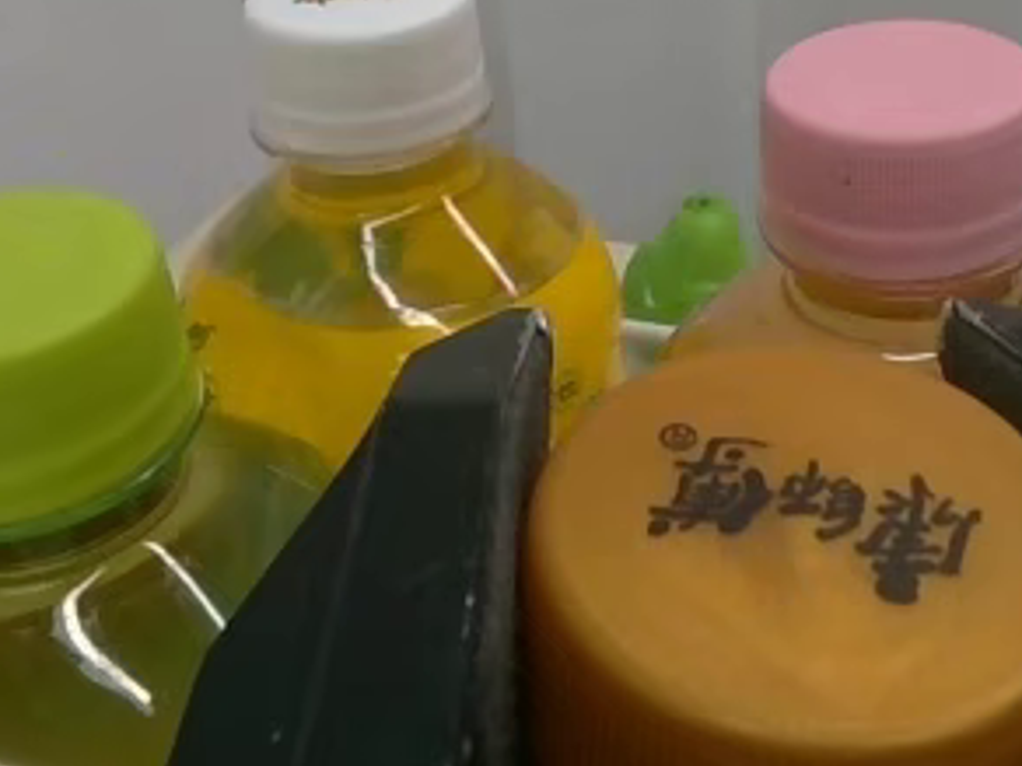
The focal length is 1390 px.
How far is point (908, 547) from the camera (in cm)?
7.0
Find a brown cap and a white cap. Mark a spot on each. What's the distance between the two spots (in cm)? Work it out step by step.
Brown cap: at (810, 578), depth ≈ 6.8 cm
White cap: at (365, 36), depth ≈ 16.5 cm
Difference across the image ≈ 5.6 cm
Depth difference = 16.5 - 6.8 = 9.7 cm
Straight-line distance = √(difference across the image² + depth difference²) = √(5.6² + 9.7²) = 11.2 cm
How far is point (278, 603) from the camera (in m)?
0.06
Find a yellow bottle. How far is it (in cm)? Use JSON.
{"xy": [390, 232], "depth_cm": 18.2}
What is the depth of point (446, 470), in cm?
7.2
